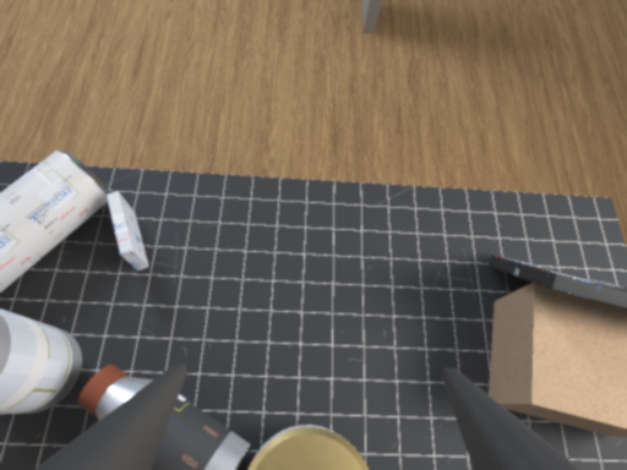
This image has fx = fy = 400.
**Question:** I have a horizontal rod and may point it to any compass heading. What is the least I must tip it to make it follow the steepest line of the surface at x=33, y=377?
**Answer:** About 90 deg

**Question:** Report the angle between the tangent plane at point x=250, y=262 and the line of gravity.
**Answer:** About 90 deg

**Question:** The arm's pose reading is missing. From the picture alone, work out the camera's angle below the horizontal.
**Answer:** About 67 deg

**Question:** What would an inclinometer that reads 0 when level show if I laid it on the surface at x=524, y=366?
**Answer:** About 90 deg

